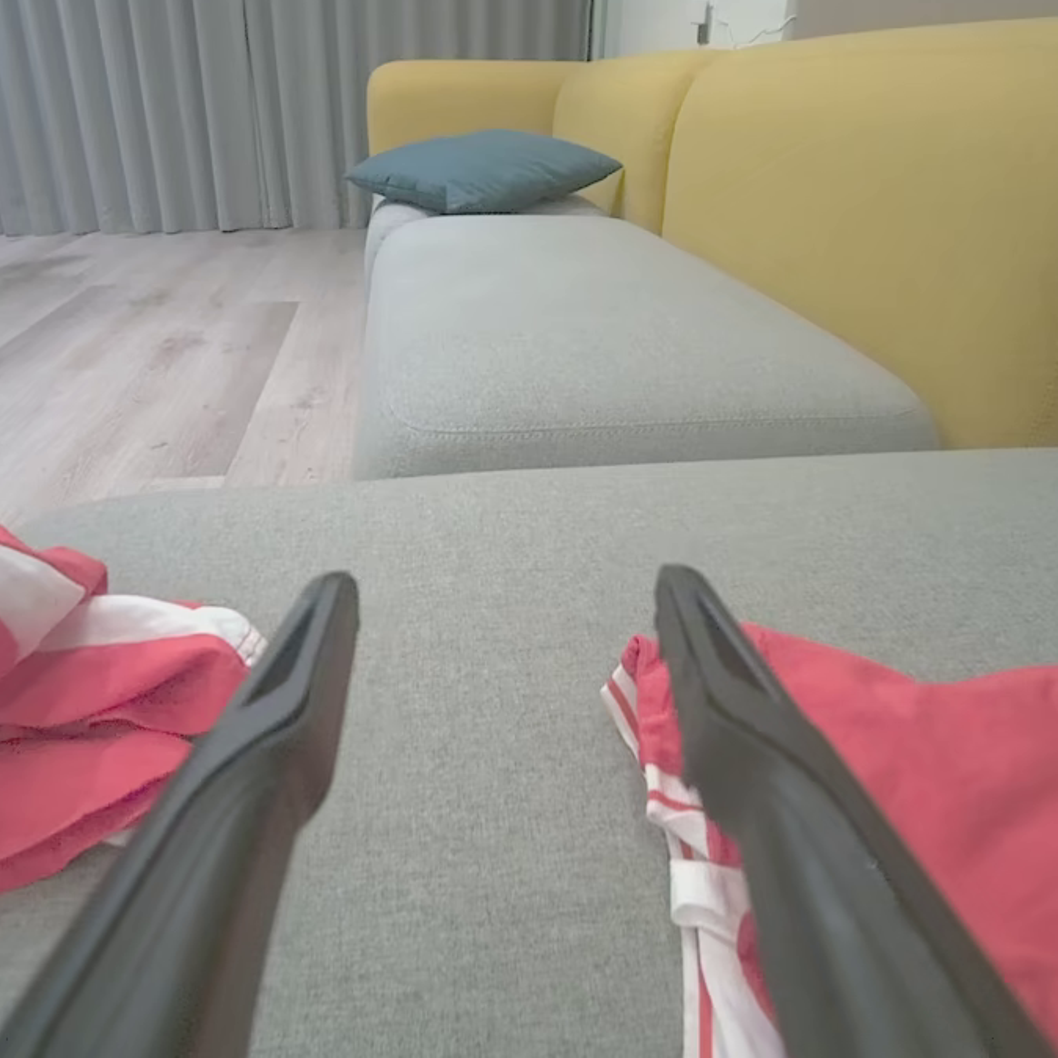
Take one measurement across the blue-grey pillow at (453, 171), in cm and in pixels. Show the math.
Physical size ≈ 64.7 cm
Opposite edges: (347, 175), (619, 167)
Apparent size = √((619 - 347)² + (175 - 167)²) = 272 px
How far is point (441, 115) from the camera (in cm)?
263.7
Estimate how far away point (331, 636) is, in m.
0.090
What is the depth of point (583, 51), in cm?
336.6
